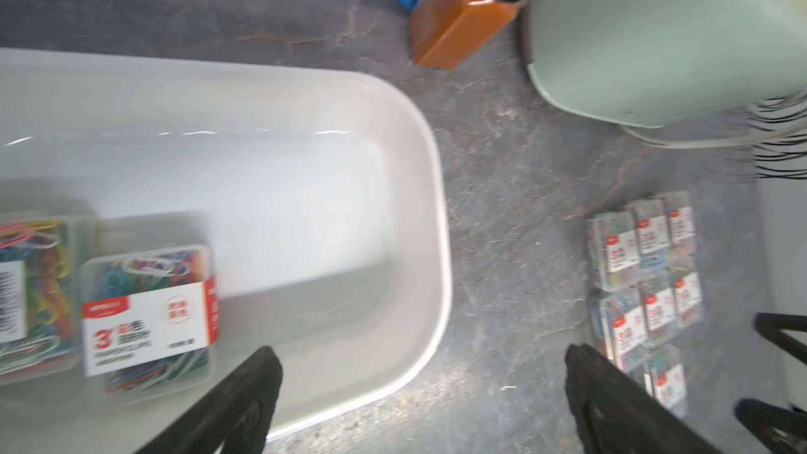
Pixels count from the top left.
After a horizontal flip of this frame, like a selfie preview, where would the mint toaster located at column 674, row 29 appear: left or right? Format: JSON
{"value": "left"}
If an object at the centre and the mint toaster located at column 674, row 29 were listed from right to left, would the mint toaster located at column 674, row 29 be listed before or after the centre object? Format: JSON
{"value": "before"}
